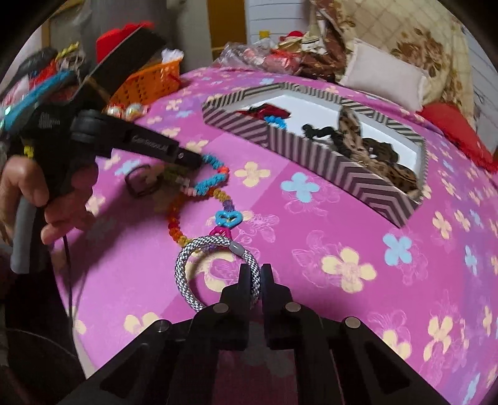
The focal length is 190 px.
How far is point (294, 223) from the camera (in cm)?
15.9
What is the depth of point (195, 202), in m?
0.179
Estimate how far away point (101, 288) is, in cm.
12.5
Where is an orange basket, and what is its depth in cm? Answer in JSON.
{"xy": [151, 83], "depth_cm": 41.6}
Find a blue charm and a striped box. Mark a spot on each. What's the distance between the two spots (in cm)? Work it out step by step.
Blue charm: at (229, 220), depth ≈ 16.1 cm
Striped box: at (357, 180), depth ≈ 15.9 cm
Difference in the image plane ≈ 12.4 cm
Depth difference = 16.1 − 15.9 = 0.2 cm
Straight-line distance = √(difference in the image plane² + depth difference²) = √(12.4² + 0.2²) = 12.4 cm
